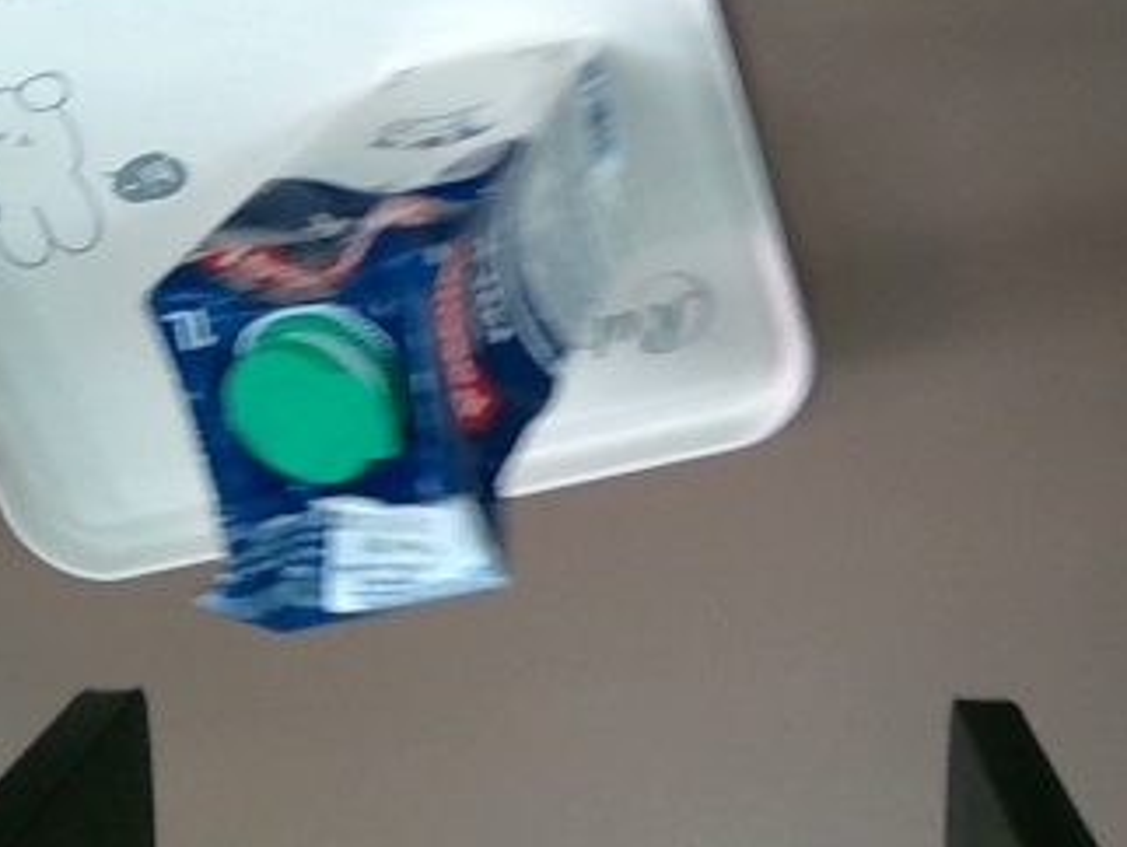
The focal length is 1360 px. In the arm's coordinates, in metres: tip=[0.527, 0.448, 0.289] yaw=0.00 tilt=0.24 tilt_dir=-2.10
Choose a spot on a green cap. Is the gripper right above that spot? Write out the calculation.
Green cap: at (313, 383)
Going straight down, the gripper lands at: (718, 142)
Offset right in the picture ≈ -0.063 m
Offset up in the picture ≈ 0.003 m
Picture right, in the arm's axes = (cos(yaw), sin(yaw)) = (cos(0.00), sin(0.00)) = (1.000, 0.000)
Picture up, in the arm's axes = (-sin(yaw), cos(yaw)) = (0.000, 1.000)
Move = offset right × picture right + offset up × picture up = -0.063 × (1.000, 0.000) + 0.003 × (0.000, 1.000) = (-0.063, 0.003) m
New position = tip + move = (0.527, 0.448) + (-0.063, 0.003) = (0.464, 0.451) m
Distance to move = √((-0.063)² + 0.003²) = 0.063 m
Lined up (within 0.02 m)? 0.063 ≥ 0.02, so no
